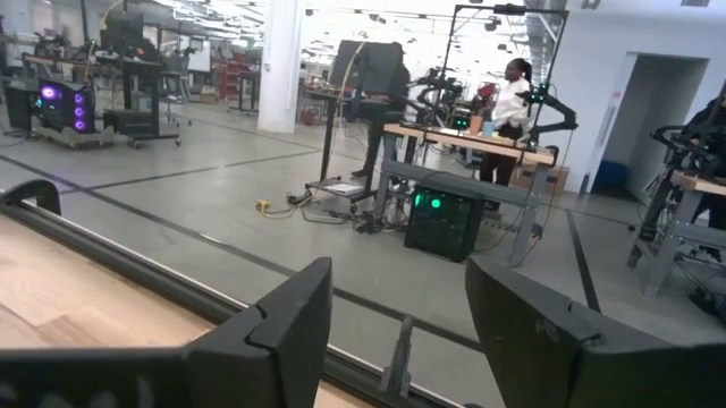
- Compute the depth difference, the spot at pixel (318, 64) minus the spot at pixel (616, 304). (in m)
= 3.15
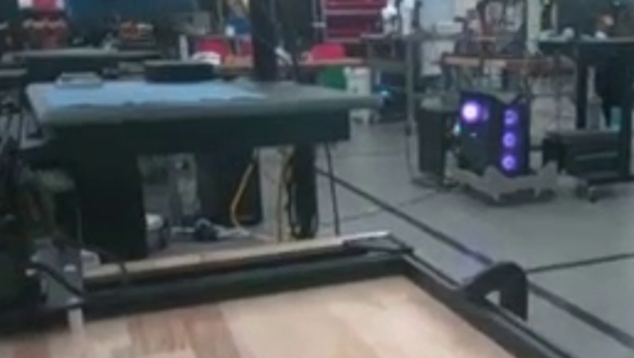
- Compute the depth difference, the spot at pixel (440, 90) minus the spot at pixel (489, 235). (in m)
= 1.33
